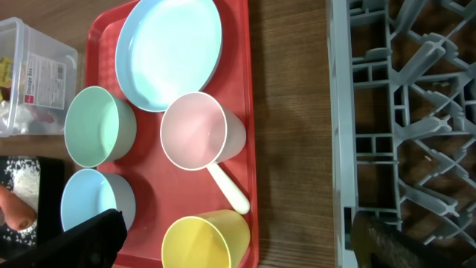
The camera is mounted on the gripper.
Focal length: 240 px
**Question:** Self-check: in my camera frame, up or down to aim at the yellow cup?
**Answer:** down

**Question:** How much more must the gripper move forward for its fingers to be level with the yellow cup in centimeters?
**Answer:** 13.8

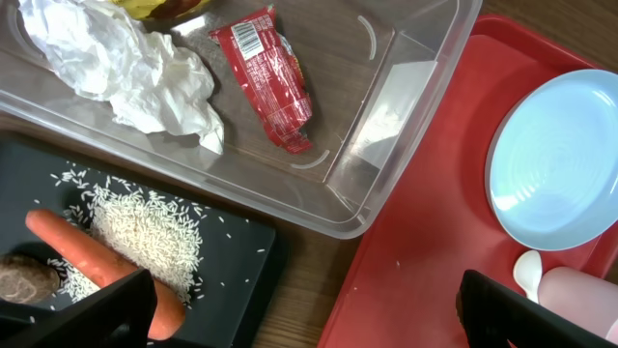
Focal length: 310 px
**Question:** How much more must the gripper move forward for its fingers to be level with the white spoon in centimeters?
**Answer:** 20.0

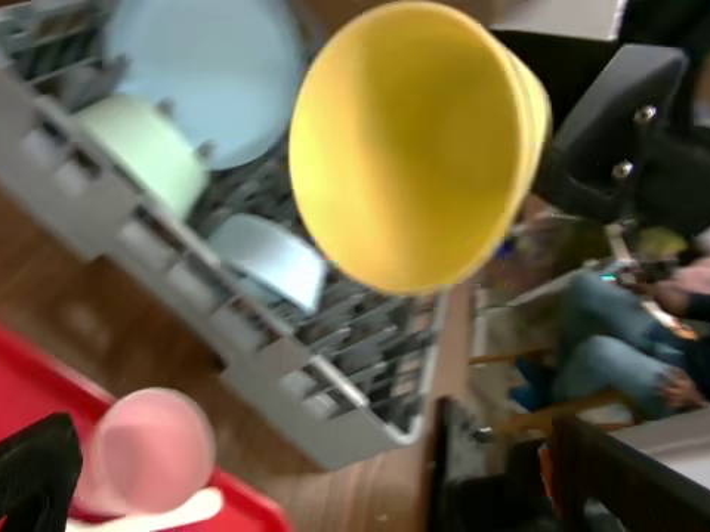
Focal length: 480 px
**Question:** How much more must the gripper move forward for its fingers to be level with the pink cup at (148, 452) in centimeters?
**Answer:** 18.1

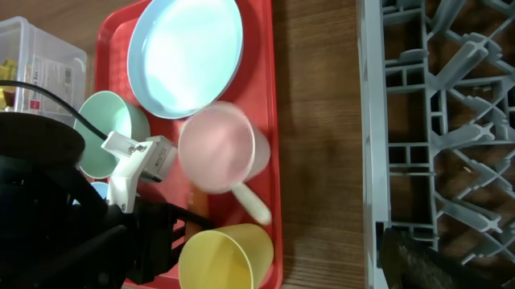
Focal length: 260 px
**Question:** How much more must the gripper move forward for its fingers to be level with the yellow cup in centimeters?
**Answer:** 14.1

